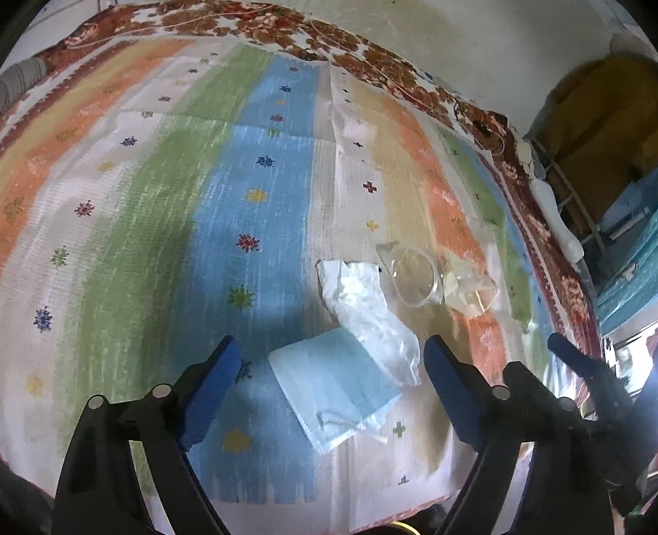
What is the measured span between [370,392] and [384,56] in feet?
3.366

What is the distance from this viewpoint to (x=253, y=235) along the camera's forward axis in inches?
9.52

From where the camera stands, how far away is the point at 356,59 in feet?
2.111

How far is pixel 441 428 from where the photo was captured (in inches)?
8.54

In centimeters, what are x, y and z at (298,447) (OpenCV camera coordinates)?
(-2.4, 13.6, 16.4)

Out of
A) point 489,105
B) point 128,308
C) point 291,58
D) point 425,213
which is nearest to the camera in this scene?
point 128,308

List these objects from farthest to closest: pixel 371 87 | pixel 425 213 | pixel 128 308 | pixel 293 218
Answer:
pixel 371 87
pixel 425 213
pixel 293 218
pixel 128 308

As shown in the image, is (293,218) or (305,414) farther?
(293,218)

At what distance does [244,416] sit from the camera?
16.2cm

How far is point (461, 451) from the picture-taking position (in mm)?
208

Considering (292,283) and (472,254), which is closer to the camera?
(292,283)

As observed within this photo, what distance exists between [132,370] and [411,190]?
419mm

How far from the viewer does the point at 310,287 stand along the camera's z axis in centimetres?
24.2

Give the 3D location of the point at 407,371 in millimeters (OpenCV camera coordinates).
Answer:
(69, 92, 210)

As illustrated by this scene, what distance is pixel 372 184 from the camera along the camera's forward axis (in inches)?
13.75

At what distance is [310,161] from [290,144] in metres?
0.040

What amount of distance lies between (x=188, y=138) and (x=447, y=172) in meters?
0.510

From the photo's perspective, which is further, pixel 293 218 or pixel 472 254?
pixel 472 254

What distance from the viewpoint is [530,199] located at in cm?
78.8

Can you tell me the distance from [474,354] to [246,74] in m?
0.608

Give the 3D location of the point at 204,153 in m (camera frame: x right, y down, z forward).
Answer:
(-0.147, -0.135, 0.263)

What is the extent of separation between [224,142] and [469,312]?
389 millimetres

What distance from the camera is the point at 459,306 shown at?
1.016 ft
